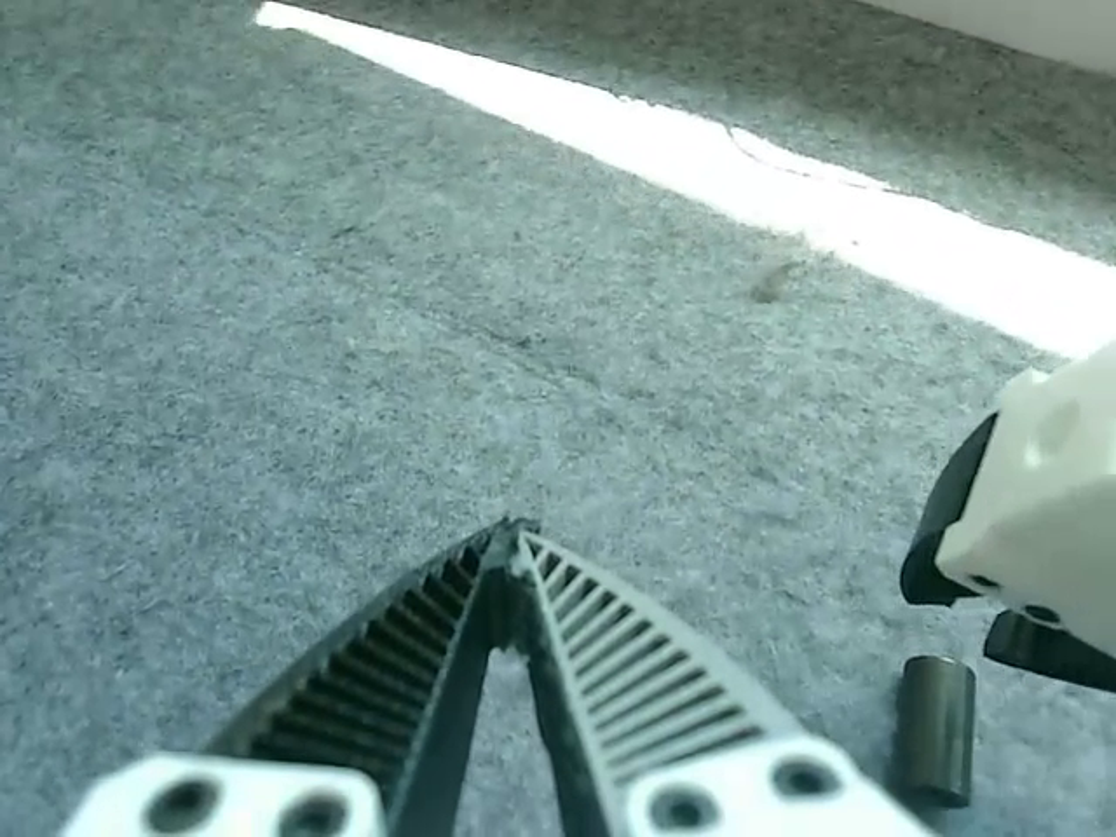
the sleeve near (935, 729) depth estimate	20.0 cm
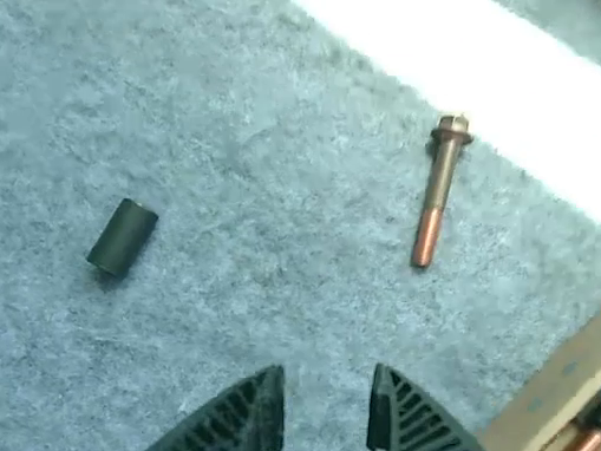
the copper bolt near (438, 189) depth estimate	25.4 cm
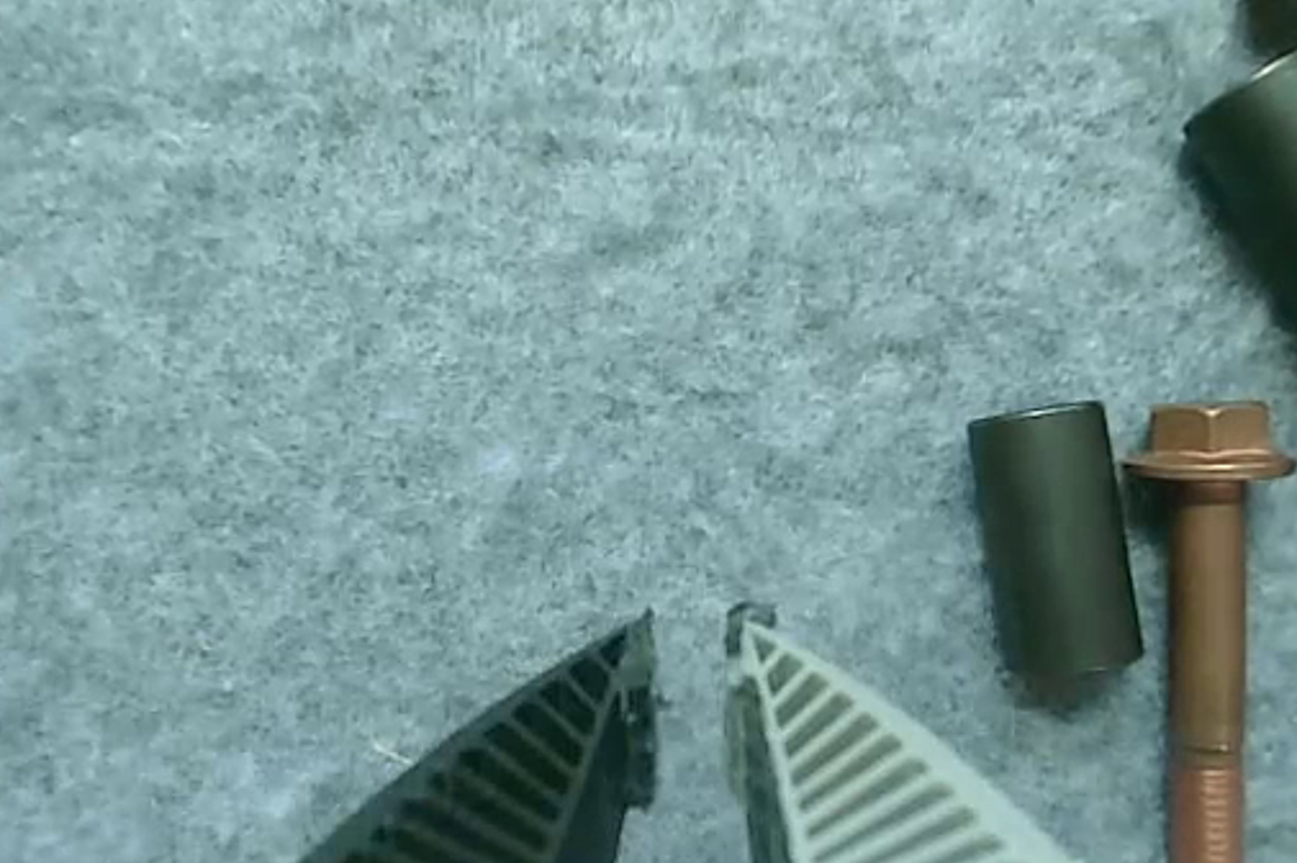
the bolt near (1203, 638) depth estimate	15.0 cm
